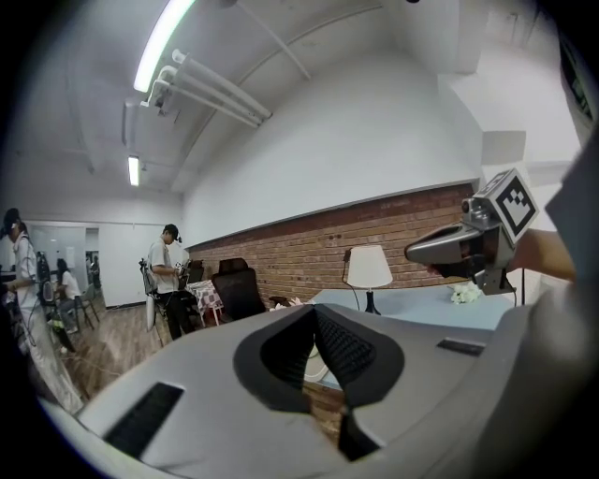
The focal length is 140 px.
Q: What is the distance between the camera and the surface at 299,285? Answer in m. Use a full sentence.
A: From the lens, the surface at 299,285 is about 1.285 m away.
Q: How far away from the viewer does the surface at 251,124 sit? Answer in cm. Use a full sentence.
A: The estimated depth of the surface at 251,124 from the camera is 138.2 cm.
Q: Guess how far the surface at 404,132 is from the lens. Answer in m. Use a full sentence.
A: Measured from the camera, the surface at 404,132 is 0.699 m away.
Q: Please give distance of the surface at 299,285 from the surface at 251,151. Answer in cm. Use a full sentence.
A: The surface at 299,285 and the surface at 251,151 are 164.3 cm apart.
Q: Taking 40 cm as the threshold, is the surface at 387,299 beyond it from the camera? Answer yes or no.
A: Yes.
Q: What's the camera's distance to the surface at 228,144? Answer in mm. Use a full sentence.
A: In this image, the depth of the surface at 228,144 is roughly 1832 mm.
